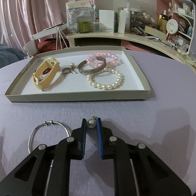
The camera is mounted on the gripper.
[request] From where this photo was taken, how far away is the lilac tabletop near (159,120) (cm)? Digits only.
[reply] 12.9
[request] Could you tell me how far apart the pearl pendant near (91,123) and the lilac tabletop near (159,120) really are (cm)? Digits only.
[reply] 11.3
[request] Is the distance from the camera to the pearl pendant near (91,123) smaller than the distance from the camera to the spot at pixel (99,76)? (yes/no)
[reply] yes
[request] What depth does the camera see the spot at pixel (88,99) at (cm)? Digits only.
[reply] 14.5
[request] What's the length of the vector from the shallow cardboard tray near (76,96) to the spot at pixel (58,60) (cm)? Digits only.
[reply] 17.9
[request] Depth to the spot at pixel (58,60), please. Answer in cm. Digits only.
[reply] 25.0
